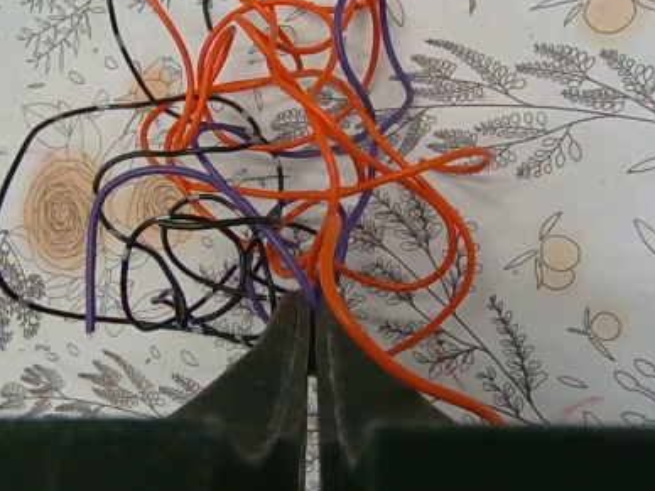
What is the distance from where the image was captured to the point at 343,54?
0.580 ft

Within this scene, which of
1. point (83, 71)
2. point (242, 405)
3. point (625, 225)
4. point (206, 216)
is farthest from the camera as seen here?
point (83, 71)

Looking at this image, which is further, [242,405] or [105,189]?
[105,189]

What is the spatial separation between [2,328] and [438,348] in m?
0.161

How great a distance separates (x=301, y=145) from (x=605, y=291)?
9.0cm

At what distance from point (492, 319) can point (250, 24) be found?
0.107 metres

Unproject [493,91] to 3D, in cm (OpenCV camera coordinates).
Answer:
(4.3, -4.0, 17.1)

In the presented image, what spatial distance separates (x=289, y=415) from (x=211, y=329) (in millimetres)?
126

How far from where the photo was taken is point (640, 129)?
157mm

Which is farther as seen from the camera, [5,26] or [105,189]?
[5,26]

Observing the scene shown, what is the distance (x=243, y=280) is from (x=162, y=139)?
0.055 metres

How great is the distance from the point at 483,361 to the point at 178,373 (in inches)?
3.76

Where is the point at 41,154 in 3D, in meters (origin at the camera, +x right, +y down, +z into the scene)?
(-0.102, -0.032, 0.233)

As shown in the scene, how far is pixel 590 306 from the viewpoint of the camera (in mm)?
162

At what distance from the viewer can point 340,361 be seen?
0.102 meters

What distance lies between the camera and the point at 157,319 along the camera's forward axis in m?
0.213

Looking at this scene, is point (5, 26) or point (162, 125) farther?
point (5, 26)

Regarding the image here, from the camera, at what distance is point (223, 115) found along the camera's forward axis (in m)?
0.203

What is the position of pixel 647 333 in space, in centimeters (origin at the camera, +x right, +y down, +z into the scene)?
(7.5, 2.1, 15.7)

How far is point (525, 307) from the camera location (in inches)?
6.61

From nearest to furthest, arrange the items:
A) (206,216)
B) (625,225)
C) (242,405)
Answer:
1. (242,405)
2. (625,225)
3. (206,216)

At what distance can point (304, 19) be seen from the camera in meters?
0.192

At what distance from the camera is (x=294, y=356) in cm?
10.4
